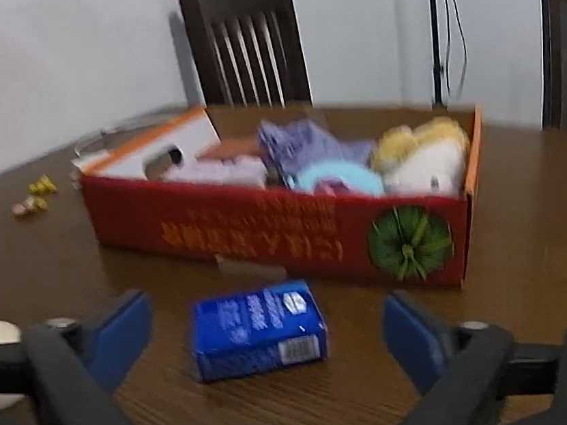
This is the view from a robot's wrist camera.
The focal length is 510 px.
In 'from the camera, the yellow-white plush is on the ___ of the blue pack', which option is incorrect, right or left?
Left
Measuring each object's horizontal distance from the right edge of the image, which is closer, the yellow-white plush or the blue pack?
The yellow-white plush
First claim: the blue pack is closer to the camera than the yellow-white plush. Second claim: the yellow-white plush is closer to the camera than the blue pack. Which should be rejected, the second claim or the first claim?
The second claim
